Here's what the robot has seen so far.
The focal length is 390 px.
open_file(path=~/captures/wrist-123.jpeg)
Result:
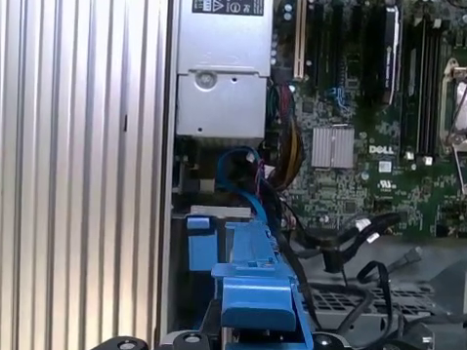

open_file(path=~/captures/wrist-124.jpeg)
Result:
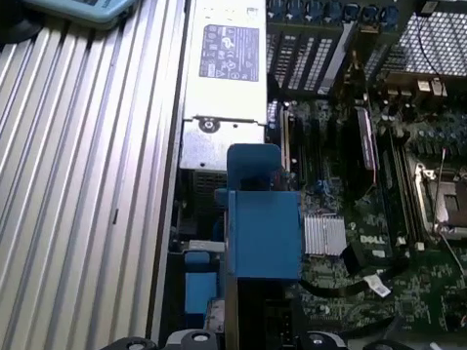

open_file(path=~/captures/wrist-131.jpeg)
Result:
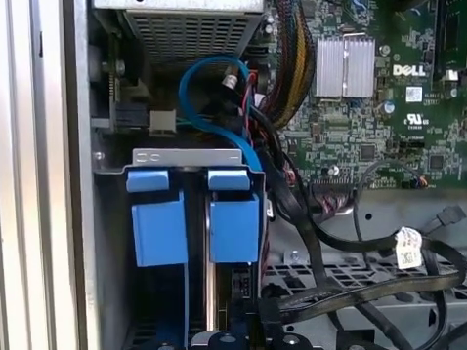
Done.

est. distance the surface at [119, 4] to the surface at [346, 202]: 24 cm
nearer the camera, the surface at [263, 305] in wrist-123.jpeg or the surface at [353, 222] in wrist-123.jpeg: the surface at [263, 305] in wrist-123.jpeg
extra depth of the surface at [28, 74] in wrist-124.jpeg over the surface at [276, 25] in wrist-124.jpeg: 10 cm
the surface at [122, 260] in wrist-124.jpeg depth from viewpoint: 41 cm
